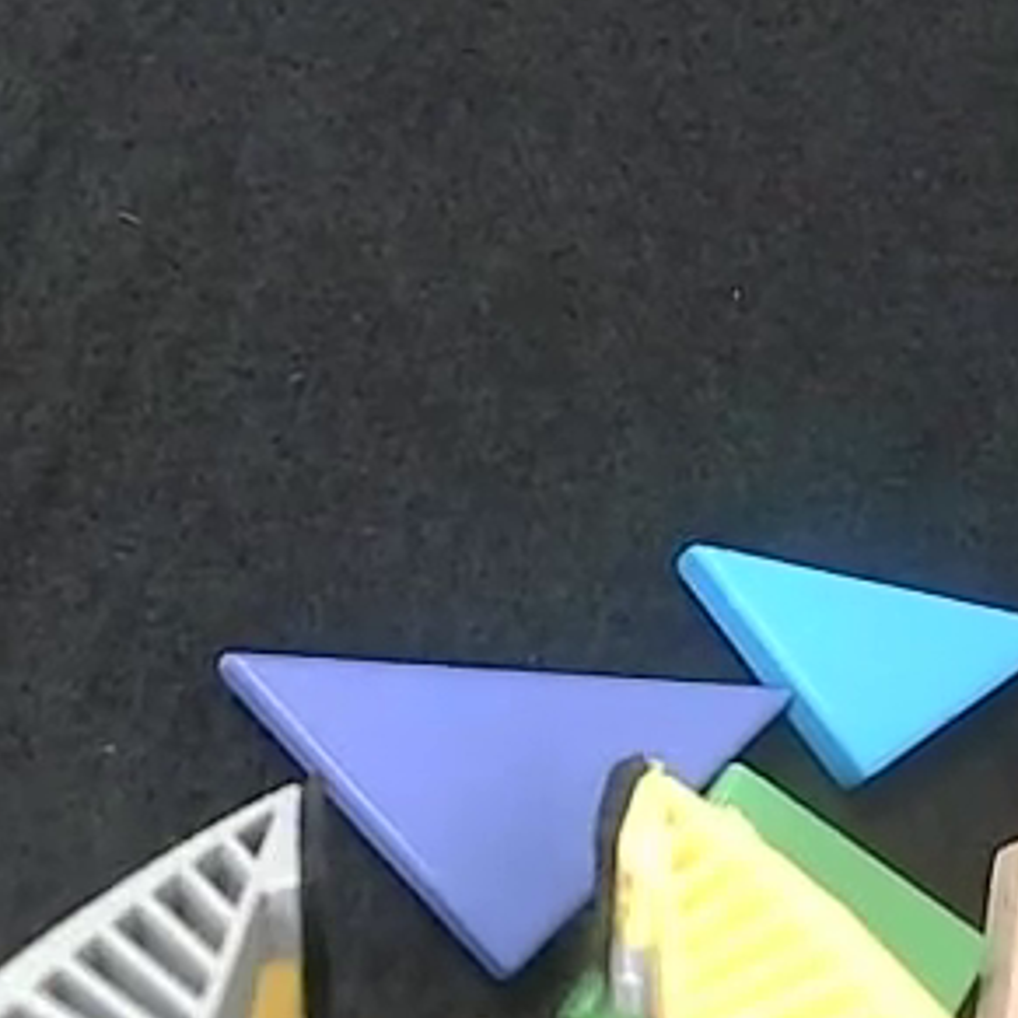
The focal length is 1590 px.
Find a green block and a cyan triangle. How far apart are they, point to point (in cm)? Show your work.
Green block: pixel (925, 932), depth ≈ 17.7 cm
Cyan triangle: pixel (879, 662), depth ≈ 18.9 cm
Offset in the image plane ≈ 2.9 cm
Depth offset = 18.9 - 17.7 = 1.2 cm
Total distance = √(offset in the image plane² + depth offset²) = √(2.9² + 1.2²) = 3.1 cm
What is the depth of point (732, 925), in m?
0.119
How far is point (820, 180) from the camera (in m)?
0.220
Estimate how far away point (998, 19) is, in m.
0.233
